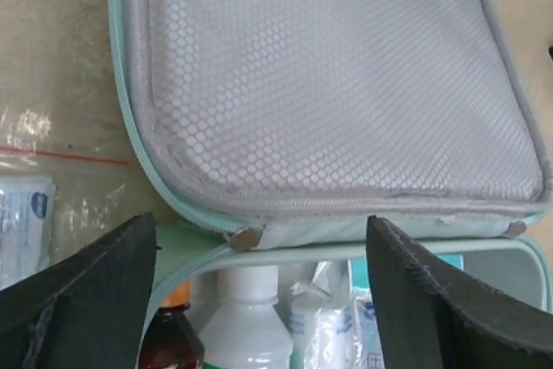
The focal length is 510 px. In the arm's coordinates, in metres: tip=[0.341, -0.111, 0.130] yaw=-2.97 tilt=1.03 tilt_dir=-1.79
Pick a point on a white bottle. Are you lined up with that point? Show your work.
White bottle: pixel (248, 346)
Spot straight below the gripper: (216, 219)
Gap right in the image ≈ 0.036 m
Gap up in the image ≈ -0.060 m
Image right, in the arm's axes = (cos(yaw), sin(yaw)) = (cos(-2.97), sin(-2.97)) = (-0.985, -0.171)
Image up, in the arm's axes = (-sin(yaw), cos(yaw)) = (0.171, -0.985)
Move = gap right × image right + gap up × image up = 0.036 × (-0.985, -0.171) + (-0.060) × (0.171, -0.985) = (-0.046, 0.053) m
New position = tip + move = (0.341, -0.111) + (-0.046, 0.053) = (0.295, -0.058) m
Length of the move = √((-0.046)² + 0.053²) = 0.070 m
Lined up (within 0.02 m)? 0.070 ≥ 0.02, so no
